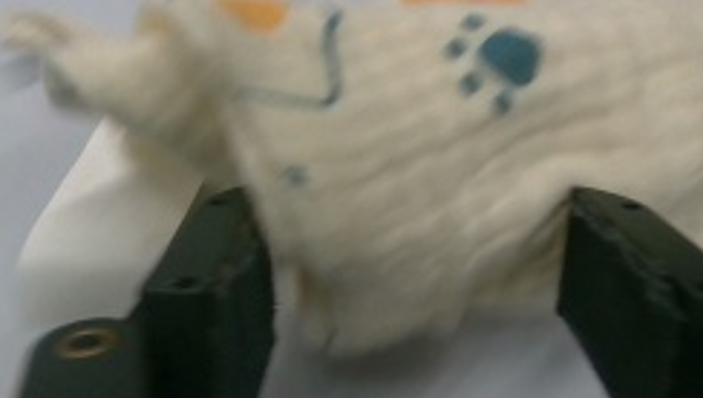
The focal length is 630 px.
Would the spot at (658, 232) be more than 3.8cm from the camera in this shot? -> yes
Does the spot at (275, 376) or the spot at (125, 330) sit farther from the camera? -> the spot at (275, 376)
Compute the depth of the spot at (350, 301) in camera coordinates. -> approx. 10.6cm
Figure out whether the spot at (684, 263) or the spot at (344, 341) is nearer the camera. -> the spot at (684, 263)
